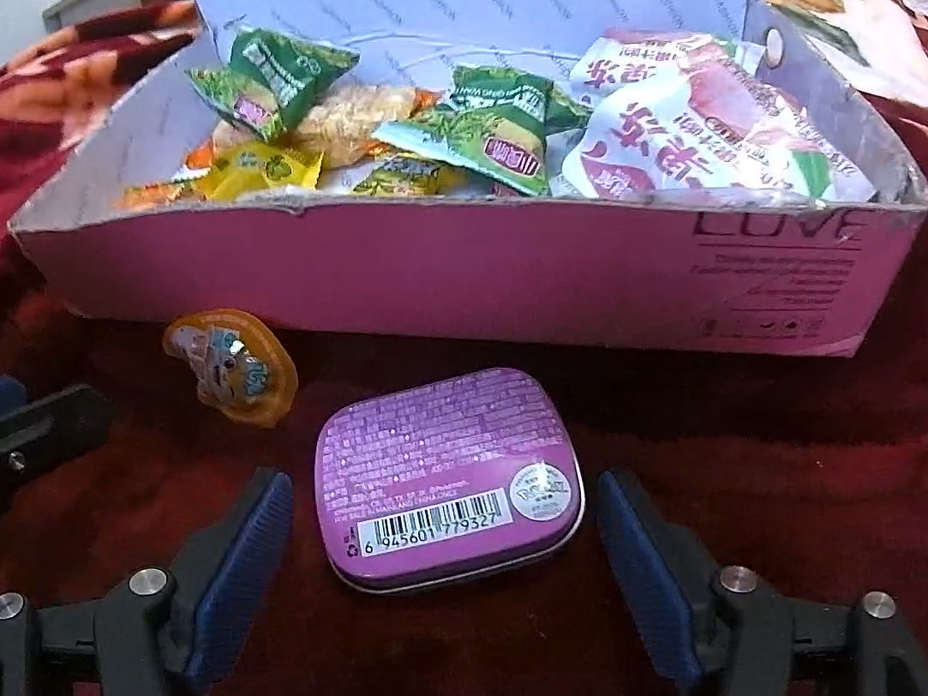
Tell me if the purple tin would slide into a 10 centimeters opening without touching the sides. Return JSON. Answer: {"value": true}
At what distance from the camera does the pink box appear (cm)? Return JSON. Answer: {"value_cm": 11.8}
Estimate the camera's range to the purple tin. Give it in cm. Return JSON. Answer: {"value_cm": 10.7}
